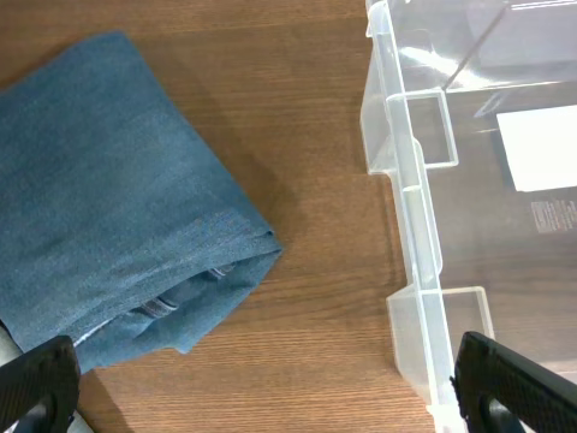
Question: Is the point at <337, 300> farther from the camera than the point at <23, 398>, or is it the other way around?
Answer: The point at <337, 300>

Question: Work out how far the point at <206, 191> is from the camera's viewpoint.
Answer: 287mm

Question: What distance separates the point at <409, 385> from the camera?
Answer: 301mm

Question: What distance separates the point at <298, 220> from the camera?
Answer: 331mm

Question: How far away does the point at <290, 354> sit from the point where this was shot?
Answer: 306mm

